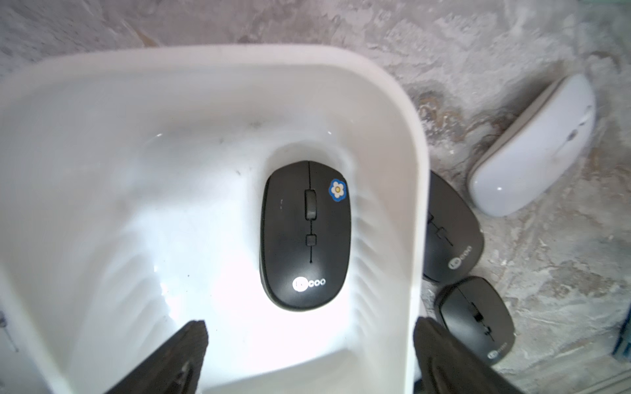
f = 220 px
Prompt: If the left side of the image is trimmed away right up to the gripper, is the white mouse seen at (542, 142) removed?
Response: no

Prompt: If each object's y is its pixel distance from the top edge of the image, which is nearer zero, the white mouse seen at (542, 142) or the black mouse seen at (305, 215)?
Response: the white mouse

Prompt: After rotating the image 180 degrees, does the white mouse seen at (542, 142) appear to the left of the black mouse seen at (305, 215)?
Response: yes

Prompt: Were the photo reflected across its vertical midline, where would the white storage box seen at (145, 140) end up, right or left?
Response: right

